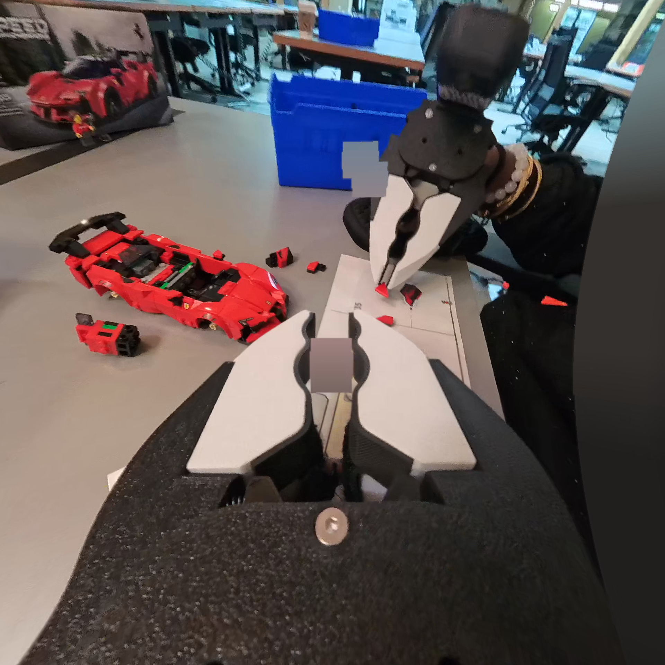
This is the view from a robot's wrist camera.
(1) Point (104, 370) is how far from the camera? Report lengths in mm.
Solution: It's about 194 millimetres away.
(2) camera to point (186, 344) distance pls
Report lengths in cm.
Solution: Around 21.6 centimetres.
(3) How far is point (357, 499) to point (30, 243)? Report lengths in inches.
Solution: Around 14.7 inches.
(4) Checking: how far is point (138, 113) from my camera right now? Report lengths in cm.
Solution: That's 49.1 centimetres.
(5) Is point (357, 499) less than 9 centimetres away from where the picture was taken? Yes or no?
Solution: no
